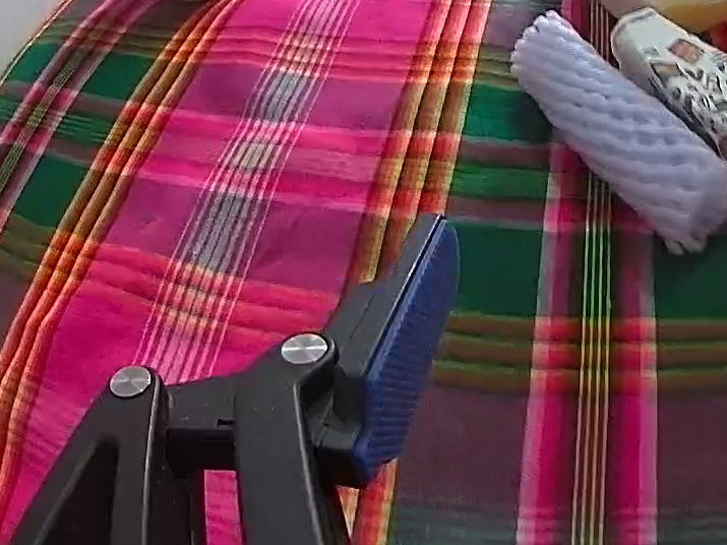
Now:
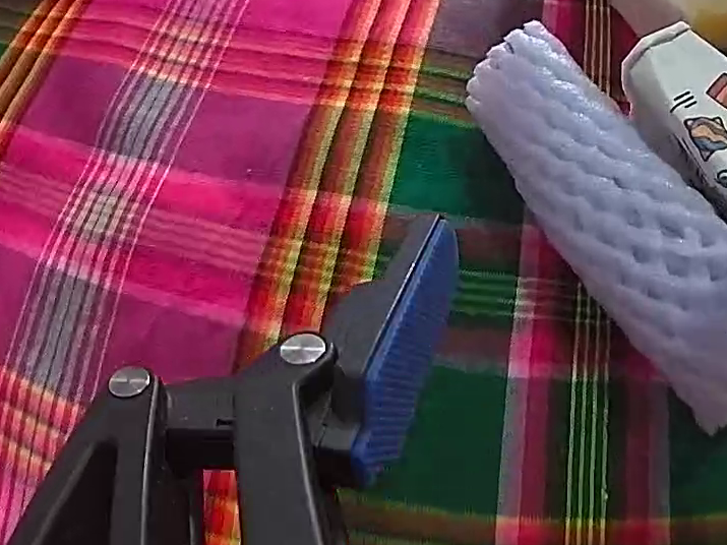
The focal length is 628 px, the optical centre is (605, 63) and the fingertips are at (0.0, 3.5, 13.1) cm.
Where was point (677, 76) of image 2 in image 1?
[647, 40]
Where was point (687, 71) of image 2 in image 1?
[654, 37]
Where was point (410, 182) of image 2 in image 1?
[475, 122]
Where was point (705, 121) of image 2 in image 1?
[664, 63]
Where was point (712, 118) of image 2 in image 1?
[670, 62]
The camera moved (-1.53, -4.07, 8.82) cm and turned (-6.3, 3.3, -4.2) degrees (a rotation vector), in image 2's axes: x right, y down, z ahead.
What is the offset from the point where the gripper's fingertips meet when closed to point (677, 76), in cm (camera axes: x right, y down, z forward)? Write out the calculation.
Same point in image 1: (647, 40)
Lens distortion: small
Without the rotation = (647, 40) rotated by (6.3, -3.3, 4.2) degrees = (615, -28)
Parallax in y = -28 - 76 = -104 px
Pixels from centre = -28 - 63 = -91 px
Depth = (focal length × move down - pixels from centre × move ahead) / parallax = (628 × (-4.07) - (-91) × 8.82) / (-104) = (-2555.96 - (-802.62)) / (-104) = -1753.34 / (-104) = 16.9 cm
Right of the camera = (x - centre x) × depth / focal length = (677 - 605) × 16.9 / 628 = 1.9 cm
Down from the camera = (y - centre y) × depth / focal length = (76 - 63) × 16.9 / 628 = 0.3 cm
From the fingertips = (right, down, depth) - fingertips = (1.9, 0.3, 16.9) - (0.0, 3.5, 13.1) = (1.9, -3.2, 3.8) cm
Is that point where the fingertips would close? no
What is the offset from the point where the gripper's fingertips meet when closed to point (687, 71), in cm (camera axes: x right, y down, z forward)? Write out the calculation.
Same point in image 1: (654, 37)
Lens distortion: small
Without the rotation = (654, 37) rotated by (6.3, -3.3, 4.2) degrees = (622, -30)
Parallax in y = -30 - 71 = -101 px
Pixels from centre = -30 - 63 = -93 px
Depth = (focal length × move down - pixels from centre × move ahead) / parallax = (628 × (-4.07) - (-93) × 8.82) / (-101) = (-2555.96 - (-820.26)) / (-101) = -1735.7 / (-101) = 17.2 cm
Right of the camera = (x - centre x) × depth / focal length = (687 - 605) × 17.2 / 628 = 2.2 cm
Down from the camera = (y - centre y) × depth / focal length = (71 - 63) × 17.2 / 628 = 0.2 cm
From the fingertips = (right, down, depth) - fingertips = (2.2, 0.2, 17.2) - (0.0, 3.5, 13.1) = (2.2, -3.3, 4.1) cm
Is that point where the fingertips would close? no
